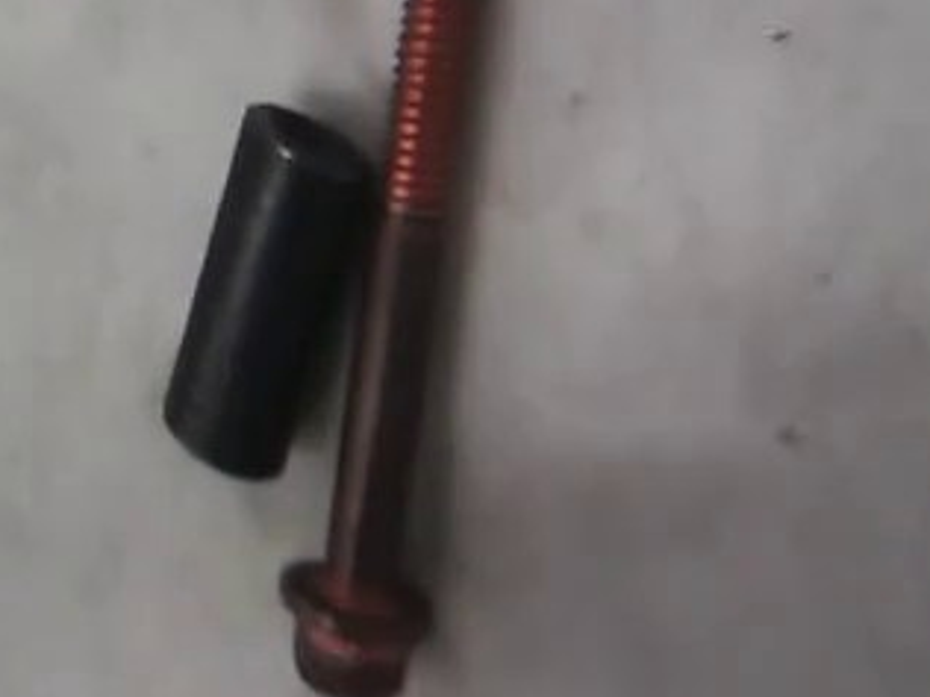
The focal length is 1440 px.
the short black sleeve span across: 1.8 cm
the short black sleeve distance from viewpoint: 17.9 cm
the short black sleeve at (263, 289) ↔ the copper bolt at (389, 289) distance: 1.6 cm
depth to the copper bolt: 17.8 cm
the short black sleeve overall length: 4.6 cm
